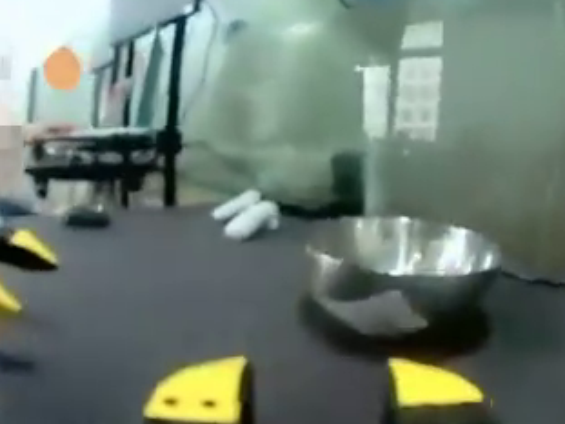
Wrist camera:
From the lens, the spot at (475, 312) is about 386 mm away.
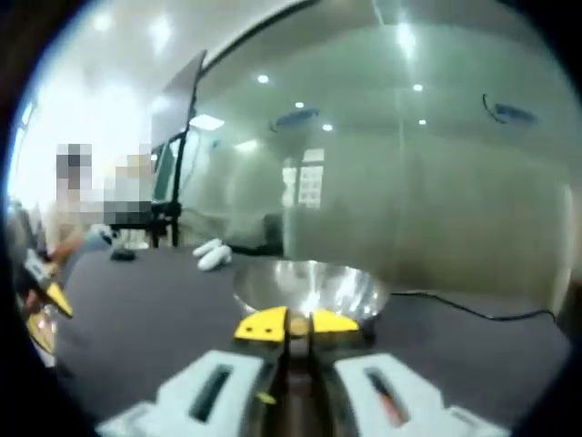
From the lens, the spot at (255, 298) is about 249 mm away.
